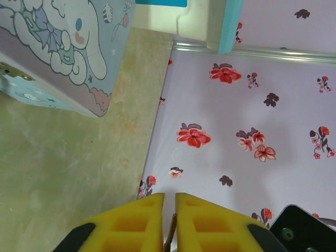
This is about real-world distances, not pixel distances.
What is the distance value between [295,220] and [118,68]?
0.189 m

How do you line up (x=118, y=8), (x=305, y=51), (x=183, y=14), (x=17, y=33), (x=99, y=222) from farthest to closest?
(x=305, y=51)
(x=183, y=14)
(x=118, y=8)
(x=17, y=33)
(x=99, y=222)

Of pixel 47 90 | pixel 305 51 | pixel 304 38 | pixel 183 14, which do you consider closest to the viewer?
pixel 47 90

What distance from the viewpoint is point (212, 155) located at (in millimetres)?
703

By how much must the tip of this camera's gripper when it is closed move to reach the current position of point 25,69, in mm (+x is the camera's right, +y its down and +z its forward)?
(-69, -57, 2)

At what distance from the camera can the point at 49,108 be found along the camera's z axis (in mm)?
216

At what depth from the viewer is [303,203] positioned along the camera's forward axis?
63.0cm

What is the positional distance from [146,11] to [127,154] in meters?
0.302

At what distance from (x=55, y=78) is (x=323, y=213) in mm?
785

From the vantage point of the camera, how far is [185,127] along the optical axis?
745 millimetres

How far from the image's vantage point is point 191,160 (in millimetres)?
706

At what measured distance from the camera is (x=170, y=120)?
757mm

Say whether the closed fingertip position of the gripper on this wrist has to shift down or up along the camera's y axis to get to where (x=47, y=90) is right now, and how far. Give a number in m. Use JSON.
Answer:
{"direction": "up", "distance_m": 0.051}

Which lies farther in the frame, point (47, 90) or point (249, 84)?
point (249, 84)

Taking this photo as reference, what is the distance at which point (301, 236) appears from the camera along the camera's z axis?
5.48 inches

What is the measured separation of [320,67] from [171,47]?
56.1 centimetres

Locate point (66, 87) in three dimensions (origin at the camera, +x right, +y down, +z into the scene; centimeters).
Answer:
(-6.3, -2.3, 12.7)

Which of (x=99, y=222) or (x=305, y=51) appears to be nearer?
(x=99, y=222)

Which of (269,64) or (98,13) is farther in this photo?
(269,64)

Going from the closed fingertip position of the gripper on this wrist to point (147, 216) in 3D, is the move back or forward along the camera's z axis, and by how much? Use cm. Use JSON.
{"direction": "back", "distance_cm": 2.6}

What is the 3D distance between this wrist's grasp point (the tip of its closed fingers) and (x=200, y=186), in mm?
614

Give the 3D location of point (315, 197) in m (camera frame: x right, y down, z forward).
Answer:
(0.456, 0.221, 0.632)

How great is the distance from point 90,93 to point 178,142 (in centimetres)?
59.0

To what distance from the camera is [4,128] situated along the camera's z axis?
169 millimetres

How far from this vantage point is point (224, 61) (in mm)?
812

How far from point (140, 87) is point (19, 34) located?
0.407 metres

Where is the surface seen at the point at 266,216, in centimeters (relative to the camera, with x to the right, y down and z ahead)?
(30.3, 27.7, 62.9)
